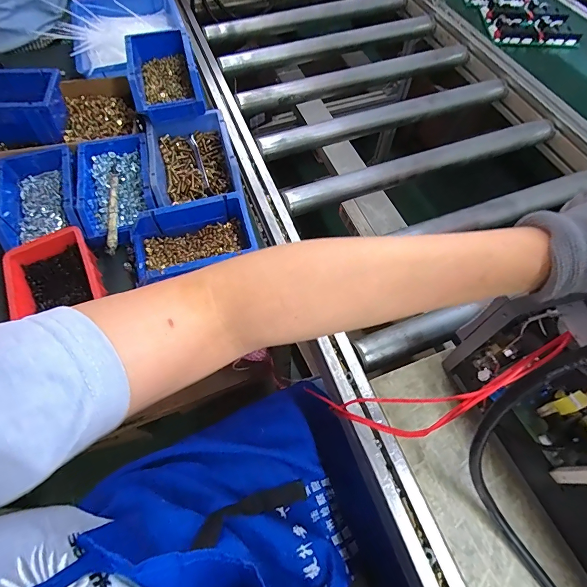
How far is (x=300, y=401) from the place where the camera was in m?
0.638

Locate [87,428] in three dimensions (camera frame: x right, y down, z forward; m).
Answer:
(-0.101, 0.065, 0.183)

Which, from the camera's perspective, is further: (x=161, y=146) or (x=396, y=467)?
(x=161, y=146)

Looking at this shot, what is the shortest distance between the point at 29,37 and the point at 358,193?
939mm

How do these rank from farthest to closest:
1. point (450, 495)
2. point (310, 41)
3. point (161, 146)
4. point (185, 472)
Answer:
point (310, 41) > point (161, 146) > point (185, 472) > point (450, 495)

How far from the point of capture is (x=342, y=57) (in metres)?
0.959

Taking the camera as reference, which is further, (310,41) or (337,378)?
(310,41)

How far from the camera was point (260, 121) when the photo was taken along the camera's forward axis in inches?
42.38

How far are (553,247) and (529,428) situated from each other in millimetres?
324

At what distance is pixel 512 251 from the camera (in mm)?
208

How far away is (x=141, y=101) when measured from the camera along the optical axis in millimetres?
543

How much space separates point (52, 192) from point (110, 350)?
1.564 ft

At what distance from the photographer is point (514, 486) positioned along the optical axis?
0.434 metres

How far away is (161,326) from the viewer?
21.0 centimetres

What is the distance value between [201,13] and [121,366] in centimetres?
109.2

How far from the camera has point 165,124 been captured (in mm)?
546

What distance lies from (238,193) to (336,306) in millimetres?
310

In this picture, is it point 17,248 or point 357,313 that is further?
point 17,248

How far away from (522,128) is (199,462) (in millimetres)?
844

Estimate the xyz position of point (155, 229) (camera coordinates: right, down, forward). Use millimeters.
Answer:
(-189, -90, 489)

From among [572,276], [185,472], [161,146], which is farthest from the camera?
[161,146]

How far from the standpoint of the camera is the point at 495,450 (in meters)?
0.446

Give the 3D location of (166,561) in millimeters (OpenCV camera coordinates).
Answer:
(-76, 158, 230)
